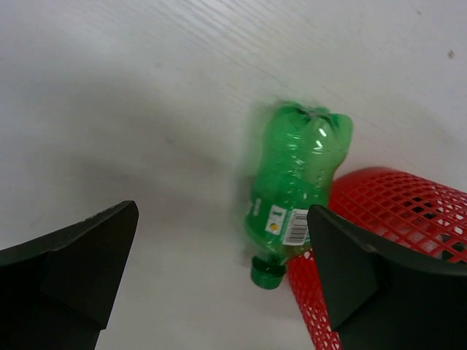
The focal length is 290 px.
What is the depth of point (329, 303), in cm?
11.5
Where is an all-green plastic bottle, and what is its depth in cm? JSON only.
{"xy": [295, 179], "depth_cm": 20.2}
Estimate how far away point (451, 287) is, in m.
0.051
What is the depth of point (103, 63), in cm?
18.4
